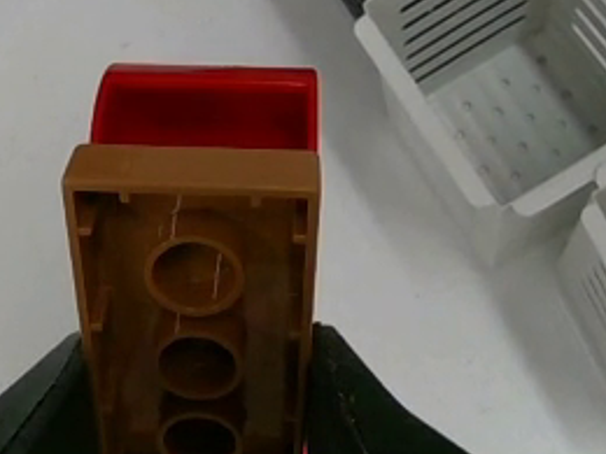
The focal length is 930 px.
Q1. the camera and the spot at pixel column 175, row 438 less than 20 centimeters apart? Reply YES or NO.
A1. YES

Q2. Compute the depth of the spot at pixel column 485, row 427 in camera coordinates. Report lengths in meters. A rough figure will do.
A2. ~0.35 meters

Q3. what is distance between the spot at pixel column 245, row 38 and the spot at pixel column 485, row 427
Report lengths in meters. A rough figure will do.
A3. ~0.19 meters

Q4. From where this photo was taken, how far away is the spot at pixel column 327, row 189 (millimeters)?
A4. ~379 millimeters

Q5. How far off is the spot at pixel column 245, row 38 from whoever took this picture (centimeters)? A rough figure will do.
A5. ~40 centimeters

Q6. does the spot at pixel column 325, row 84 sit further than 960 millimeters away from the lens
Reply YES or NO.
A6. NO

